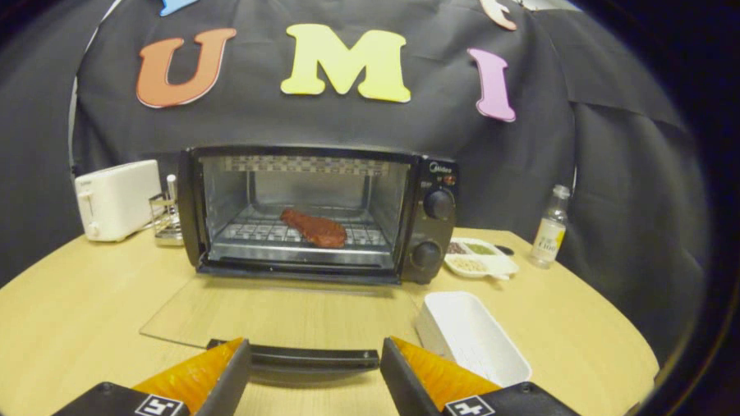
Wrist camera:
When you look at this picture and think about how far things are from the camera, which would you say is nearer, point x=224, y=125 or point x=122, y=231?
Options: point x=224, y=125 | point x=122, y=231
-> point x=122, y=231
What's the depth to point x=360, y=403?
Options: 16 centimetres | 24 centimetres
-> 16 centimetres
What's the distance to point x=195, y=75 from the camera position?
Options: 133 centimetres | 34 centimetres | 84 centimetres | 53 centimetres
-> 53 centimetres
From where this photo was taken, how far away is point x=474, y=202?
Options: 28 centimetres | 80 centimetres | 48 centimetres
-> 80 centimetres
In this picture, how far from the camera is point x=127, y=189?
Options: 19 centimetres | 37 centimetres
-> 37 centimetres
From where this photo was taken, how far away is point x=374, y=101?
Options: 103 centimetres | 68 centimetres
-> 68 centimetres
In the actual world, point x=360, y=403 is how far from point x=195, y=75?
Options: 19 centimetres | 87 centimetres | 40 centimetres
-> 87 centimetres
